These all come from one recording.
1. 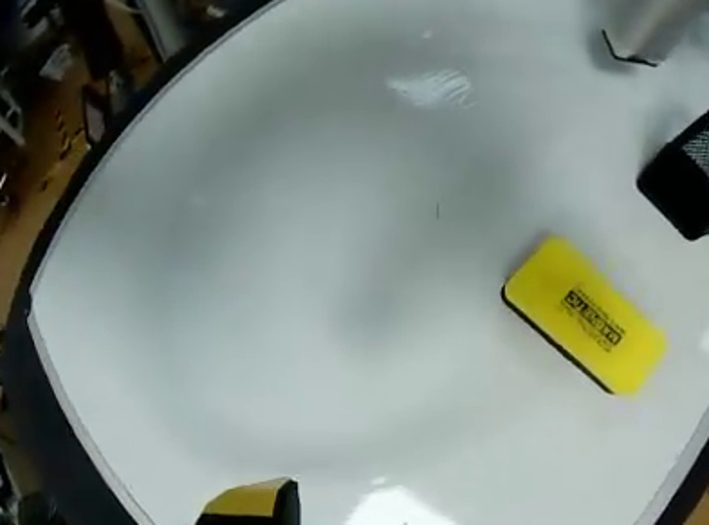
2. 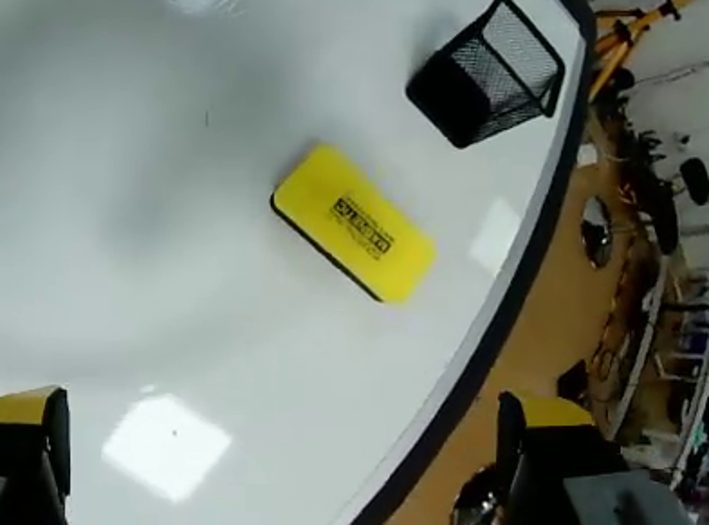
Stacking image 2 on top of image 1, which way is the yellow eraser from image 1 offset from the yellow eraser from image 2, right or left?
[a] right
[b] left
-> [a] right
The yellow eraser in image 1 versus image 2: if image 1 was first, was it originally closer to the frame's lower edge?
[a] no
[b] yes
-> [b] yes
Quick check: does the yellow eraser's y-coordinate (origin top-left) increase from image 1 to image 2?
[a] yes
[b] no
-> [b] no
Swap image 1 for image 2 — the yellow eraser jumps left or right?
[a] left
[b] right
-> [a] left
